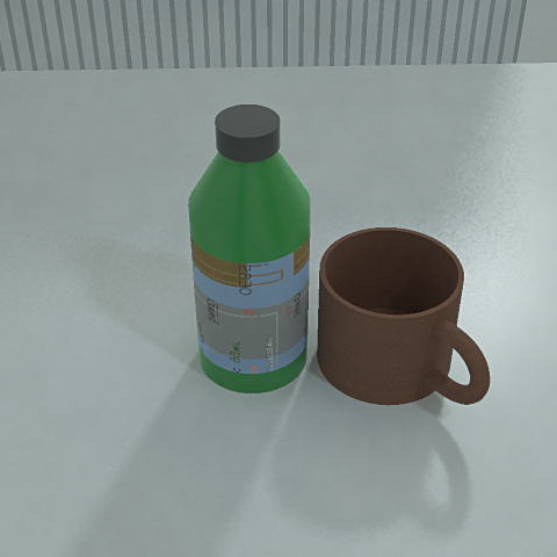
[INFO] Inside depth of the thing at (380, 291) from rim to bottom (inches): 2.2
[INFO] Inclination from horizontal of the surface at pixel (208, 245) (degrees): 90
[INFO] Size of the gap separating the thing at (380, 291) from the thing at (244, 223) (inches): 0.2
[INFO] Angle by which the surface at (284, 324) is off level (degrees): 90
